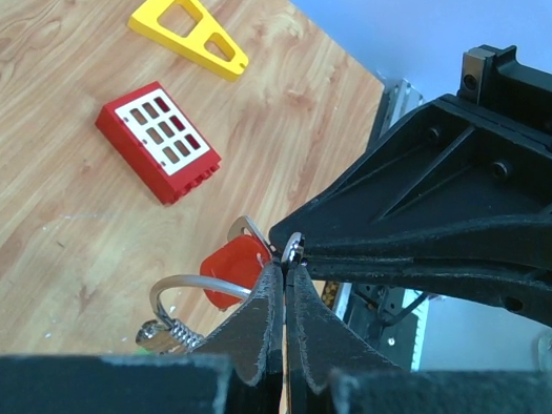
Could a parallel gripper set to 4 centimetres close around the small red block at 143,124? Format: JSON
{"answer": false}
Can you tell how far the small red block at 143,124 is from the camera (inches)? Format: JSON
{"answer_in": 15.7}
